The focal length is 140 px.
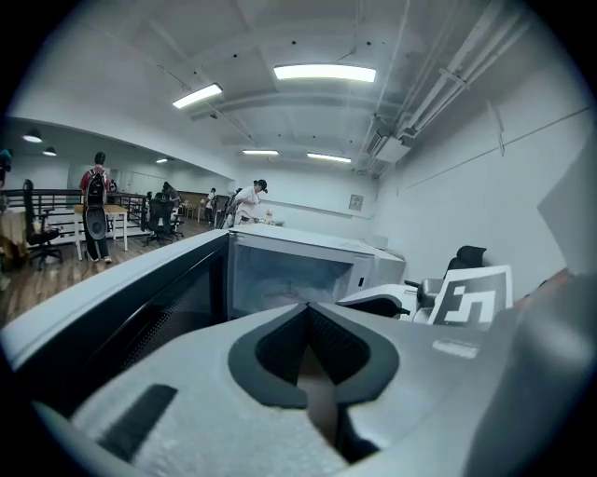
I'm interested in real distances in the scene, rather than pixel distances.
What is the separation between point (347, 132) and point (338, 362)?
4226 mm

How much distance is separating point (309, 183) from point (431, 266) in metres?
4.293

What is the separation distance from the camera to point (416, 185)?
7.389 ft

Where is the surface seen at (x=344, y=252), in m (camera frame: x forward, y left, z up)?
(0.317, -0.099, -0.036)

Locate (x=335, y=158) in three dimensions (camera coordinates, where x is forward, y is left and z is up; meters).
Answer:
(3.681, -0.960, 2.230)

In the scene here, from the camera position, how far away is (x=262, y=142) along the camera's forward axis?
4.198 metres

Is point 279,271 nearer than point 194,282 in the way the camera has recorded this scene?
No

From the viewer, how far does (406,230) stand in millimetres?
2490

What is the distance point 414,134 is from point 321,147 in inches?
113.73

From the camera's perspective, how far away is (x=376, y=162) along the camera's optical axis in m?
3.786

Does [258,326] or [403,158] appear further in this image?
[403,158]

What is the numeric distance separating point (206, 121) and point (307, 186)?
3.832 metres

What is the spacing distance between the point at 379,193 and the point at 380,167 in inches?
34.72

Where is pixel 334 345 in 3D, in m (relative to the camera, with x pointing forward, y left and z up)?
(0.074, -0.020, -0.068)

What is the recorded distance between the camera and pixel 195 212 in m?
4.486

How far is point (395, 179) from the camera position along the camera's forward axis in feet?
10.728

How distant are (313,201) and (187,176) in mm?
4893

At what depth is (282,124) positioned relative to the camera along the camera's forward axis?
319.8cm

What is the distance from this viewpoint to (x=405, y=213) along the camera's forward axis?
8.576ft

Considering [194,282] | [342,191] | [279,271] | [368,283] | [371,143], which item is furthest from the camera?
[342,191]

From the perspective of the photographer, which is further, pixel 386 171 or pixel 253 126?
pixel 386 171

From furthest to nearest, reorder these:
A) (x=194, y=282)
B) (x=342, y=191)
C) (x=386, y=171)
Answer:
(x=342, y=191) > (x=386, y=171) > (x=194, y=282)

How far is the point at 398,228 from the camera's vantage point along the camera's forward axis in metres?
2.806
